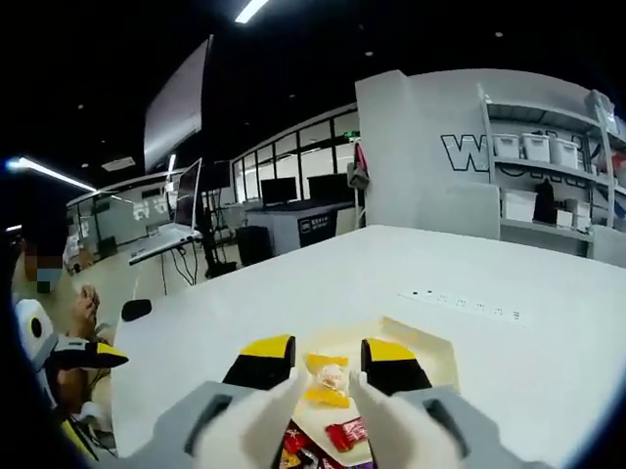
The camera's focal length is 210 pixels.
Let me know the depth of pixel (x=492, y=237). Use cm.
77.4 cm

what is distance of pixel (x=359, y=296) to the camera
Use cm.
41.9 cm

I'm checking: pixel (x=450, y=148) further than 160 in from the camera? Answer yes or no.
no

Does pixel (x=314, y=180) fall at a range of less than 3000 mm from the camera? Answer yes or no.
no

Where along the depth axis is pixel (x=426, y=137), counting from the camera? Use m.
2.051 m

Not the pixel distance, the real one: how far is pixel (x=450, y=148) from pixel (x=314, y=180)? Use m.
2.470 m

